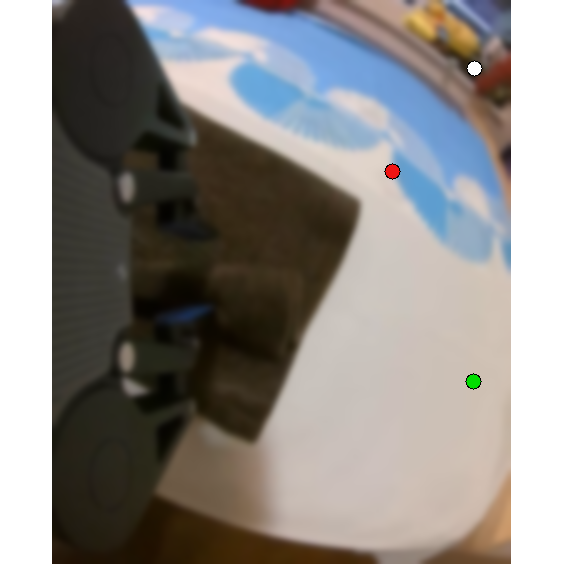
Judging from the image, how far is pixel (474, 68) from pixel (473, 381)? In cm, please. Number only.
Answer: 140.3
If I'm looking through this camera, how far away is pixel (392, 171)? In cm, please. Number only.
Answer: 38.2
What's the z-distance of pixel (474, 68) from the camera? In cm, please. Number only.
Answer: 82.0
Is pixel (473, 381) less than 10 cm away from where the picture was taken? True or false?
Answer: False.
